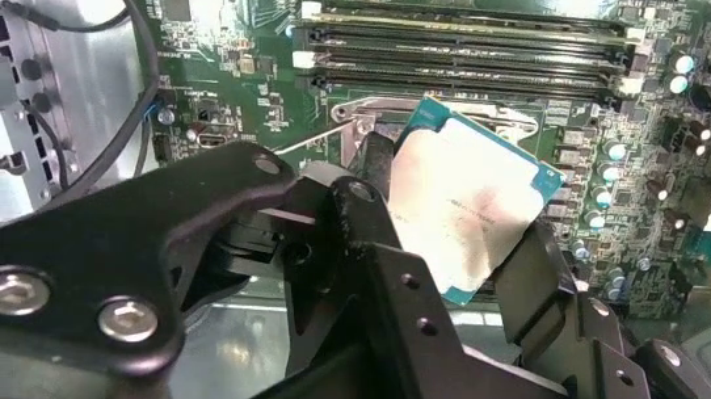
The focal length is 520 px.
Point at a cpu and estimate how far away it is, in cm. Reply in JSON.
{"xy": [466, 211], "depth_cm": 14.3}
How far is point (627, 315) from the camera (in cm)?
32.4
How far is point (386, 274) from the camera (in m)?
0.085
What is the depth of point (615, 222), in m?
0.291
